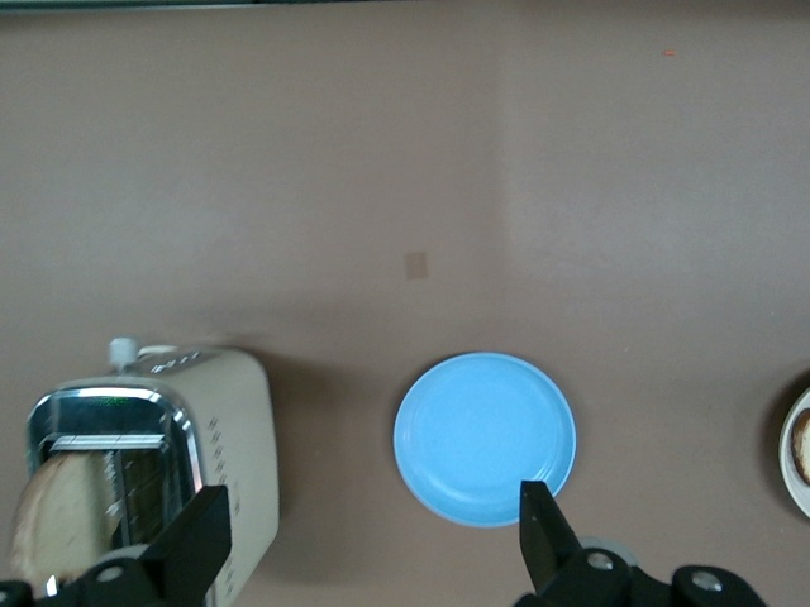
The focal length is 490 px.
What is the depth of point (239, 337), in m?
0.572
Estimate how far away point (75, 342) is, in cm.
59.0
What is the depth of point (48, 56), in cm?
55.7
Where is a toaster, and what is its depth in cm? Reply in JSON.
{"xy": [179, 423], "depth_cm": 39.5}
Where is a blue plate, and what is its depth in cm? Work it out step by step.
Pixel: (485, 423)
Opposite edges: (410, 488), (557, 387)
Apparent size = √((557 - 410)² + (488 - 387)²) = 178 px
True size ≈ 20.0 cm
Distance = focal length × true size / apparent size = 490 × 20.0 / 178 = 55.1 cm
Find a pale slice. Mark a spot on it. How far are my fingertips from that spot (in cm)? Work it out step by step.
Where the fingertips would meet: pixel (378, 494), depth ≈ 16.4 cm
Pale slice: pixel (60, 538), depth ≈ 38.6 cm
Forward = object depth - fingertip depth = 38.6 - 16.4 = 22.2 cm
Right of the fingertips ≈ -26.7 cm
Down from the fingertips ≈ 12.0 cm
Distance = √(forward² + right² + down²) = √(22.2² + (-26.7)² + 12.0²) = 36.7 cm
